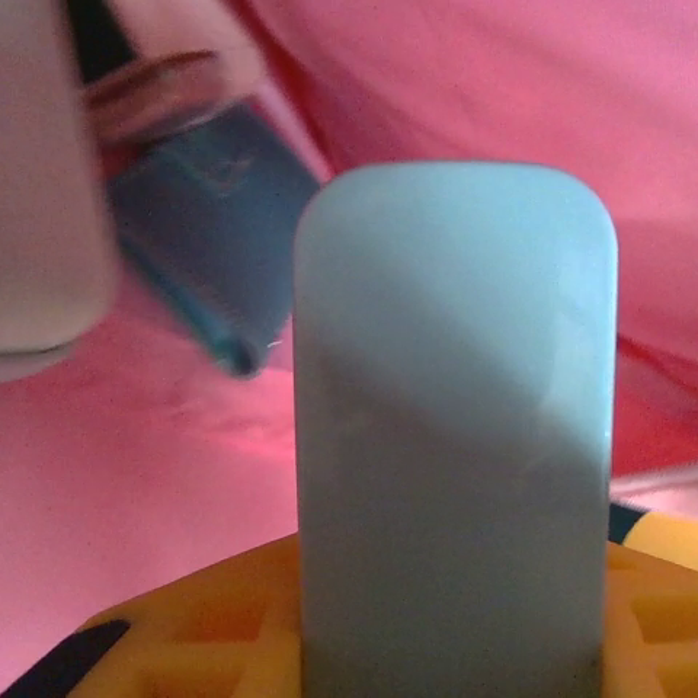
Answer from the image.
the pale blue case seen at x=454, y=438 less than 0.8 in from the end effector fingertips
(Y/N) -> N
